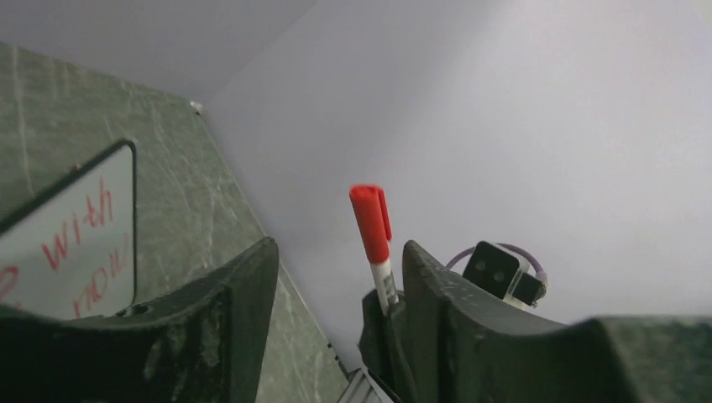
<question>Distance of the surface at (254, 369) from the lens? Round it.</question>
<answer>Approx. 11 cm</answer>
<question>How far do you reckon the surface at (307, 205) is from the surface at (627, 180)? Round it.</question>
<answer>Approx. 60 cm</answer>
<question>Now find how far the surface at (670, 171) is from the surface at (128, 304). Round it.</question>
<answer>Approx. 81 cm</answer>
